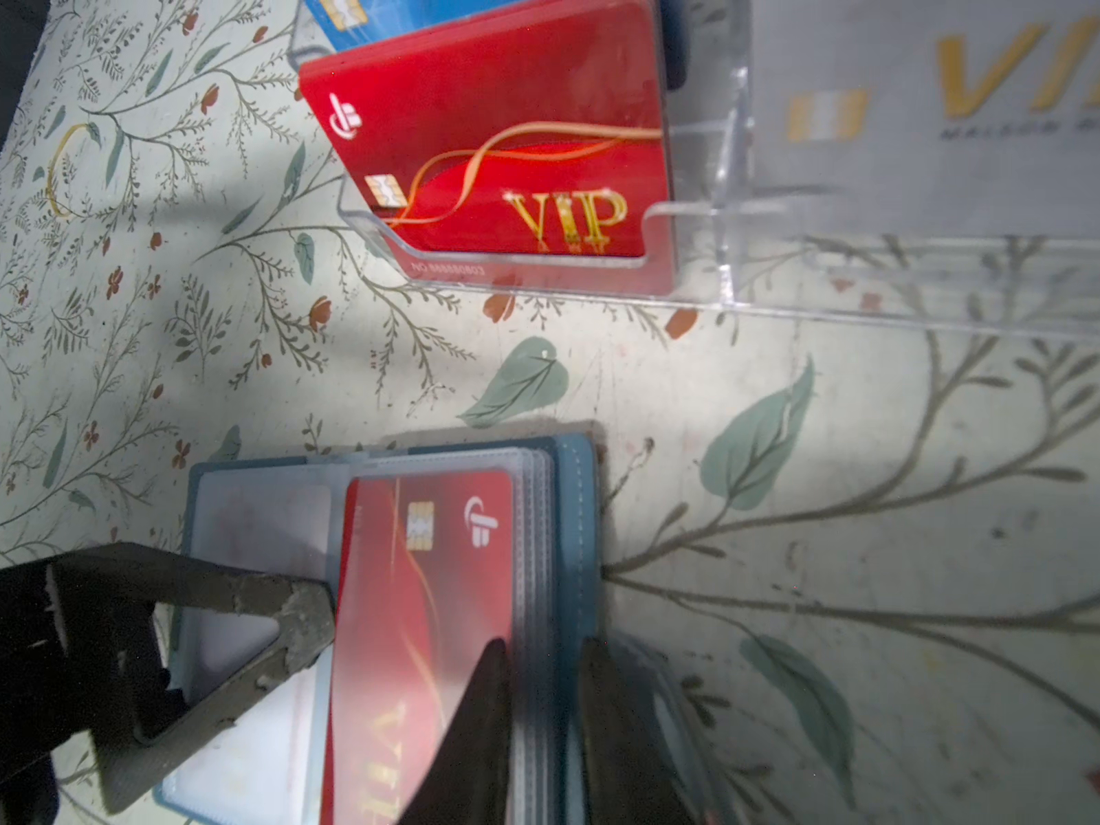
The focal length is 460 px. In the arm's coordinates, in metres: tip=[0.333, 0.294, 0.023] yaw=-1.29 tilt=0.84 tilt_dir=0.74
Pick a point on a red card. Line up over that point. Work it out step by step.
Red card: pixel (426, 607)
Going straight down, the gripper lands at: (543, 667)
Offset right in the picture ≈ -0.030 m
Offset up in the picture ≈ 0.010 m
Picture right, in the arm's axes = (cos(yaw), sin(yaw)) = (cos(-1.29), sin(-1.29)) = (0.277, -0.961)
Picture up, in the arm's axes = (-sin(yaw), cos(yaw)) = (0.961, 0.277)
Move = offset right × picture right + offset up × picture up = -0.030 × (0.277, -0.961) + 0.010 × (0.961, 0.277) = (0.001, 0.032) m
Target = tip + move = (0.333, 0.294) + (0.001, 0.032) = (0.334, 0.326) m
Length of the move = √(0.001² + 0.032²) = 0.032 m
Lined up to begin with (within 0.02 m)? 0.032 ≥ 0.02, so no
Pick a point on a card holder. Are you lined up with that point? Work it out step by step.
Card holder: pixel (573, 514)
Going straight down, the gripper lands at: (543, 667)
Offset right in the picture ≈ 0.005 m
Offset up in the picture ≈ 0.029 m
Picture right, in the arm's axes = (cos(yaw), sin(yaw)) = (cos(-1.29), sin(-1.29)) = (0.277, -0.961)
Picture up, in the arm's axes = (-sin(yaw), cos(yaw)) = (0.961, 0.277)
Move = offset right × picture right + offset up × picture up = 0.005 × (0.277, -0.961) + 0.029 × (0.961, 0.277) = (0.029, 0.003) m
Target = tip + move = (0.333, 0.294) + (0.029, 0.003) = (0.362, 0.297) m
Length of the move = √(0.029² + 0.003²) = 0.029 m
Lined up (within 0.02 m)? 0.029 ≥ 0.02, so no
